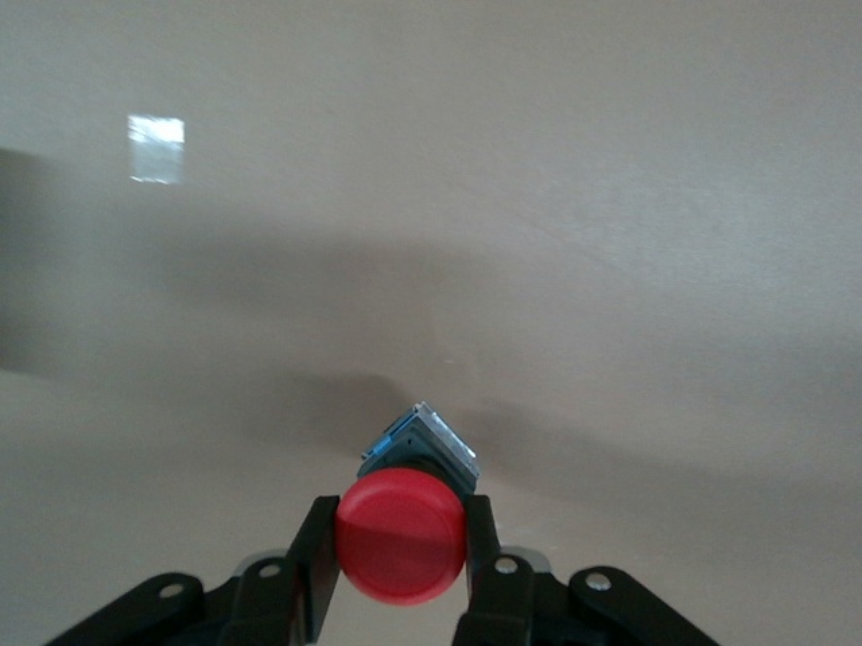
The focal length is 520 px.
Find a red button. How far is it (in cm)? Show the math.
Position in the image: (399, 518)
Opposite edges: (400, 469), (400, 604)
Size in pixels = 604 − 469 = 135 px
Actual size ≈ 3.7 cm
Depth = focal length × actual size / size in pixels = 520 × 3.7 / 135 = 14.3 cm
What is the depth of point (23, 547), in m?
0.29
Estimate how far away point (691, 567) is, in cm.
26.3
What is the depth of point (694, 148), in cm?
22.9
